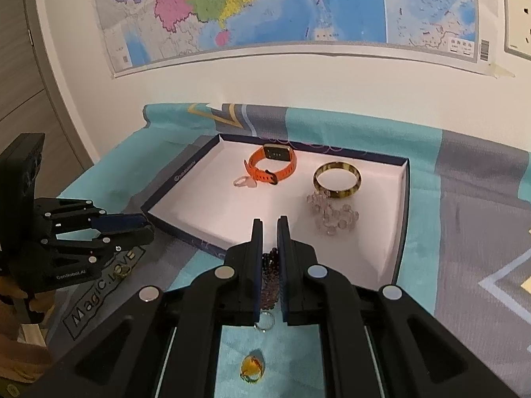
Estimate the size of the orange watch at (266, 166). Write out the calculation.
Real size ≈ 7.0 cm
Edge pixels: (252, 177), (292, 149)
Apparent size = √((292 - 252)² + (177 - 149)²) = 49 px
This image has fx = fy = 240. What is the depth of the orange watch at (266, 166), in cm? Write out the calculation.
Depth = focal length × real size / apparent size = 240 × 7.0 / 49 = 34.3 cm
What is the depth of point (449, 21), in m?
0.201
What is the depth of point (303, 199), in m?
0.289
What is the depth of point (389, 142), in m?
0.327
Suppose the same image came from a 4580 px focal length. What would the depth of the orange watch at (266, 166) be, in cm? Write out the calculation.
Depth = focal length × real size / apparent size = 4580 × 7.0 / 49 = 654.3 cm
